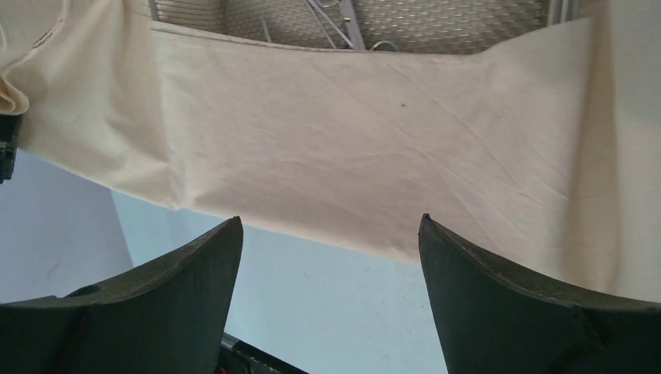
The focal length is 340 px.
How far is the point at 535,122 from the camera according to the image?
9.35 inches

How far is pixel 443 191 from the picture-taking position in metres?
0.266

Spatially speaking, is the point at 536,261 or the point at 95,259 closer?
the point at 536,261

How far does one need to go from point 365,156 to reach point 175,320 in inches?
8.64

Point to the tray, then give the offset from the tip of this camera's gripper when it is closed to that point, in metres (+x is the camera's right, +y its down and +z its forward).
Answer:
(436, 23), offset (0.080, -0.141, 0.105)

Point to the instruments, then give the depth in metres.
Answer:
(335,23), 0.300 metres

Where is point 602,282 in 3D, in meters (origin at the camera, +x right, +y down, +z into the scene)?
(0.197, 0.070, 0.243)

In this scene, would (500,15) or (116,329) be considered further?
(500,15)

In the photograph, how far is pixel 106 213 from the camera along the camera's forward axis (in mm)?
729

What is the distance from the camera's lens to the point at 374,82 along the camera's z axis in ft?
0.919

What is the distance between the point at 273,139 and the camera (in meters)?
0.329

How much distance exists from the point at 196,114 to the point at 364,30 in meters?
0.187

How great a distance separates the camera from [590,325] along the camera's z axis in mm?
51

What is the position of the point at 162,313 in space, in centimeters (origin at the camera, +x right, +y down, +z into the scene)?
(-4.0, 3.0, 7.8)

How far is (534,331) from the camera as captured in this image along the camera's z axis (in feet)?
0.212

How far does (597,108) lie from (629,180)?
0.052 m

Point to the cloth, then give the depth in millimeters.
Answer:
(351, 132), 291 millimeters

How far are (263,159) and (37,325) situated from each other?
29.1cm

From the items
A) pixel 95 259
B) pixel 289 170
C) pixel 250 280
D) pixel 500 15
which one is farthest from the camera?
pixel 95 259

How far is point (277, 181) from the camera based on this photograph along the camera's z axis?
320mm
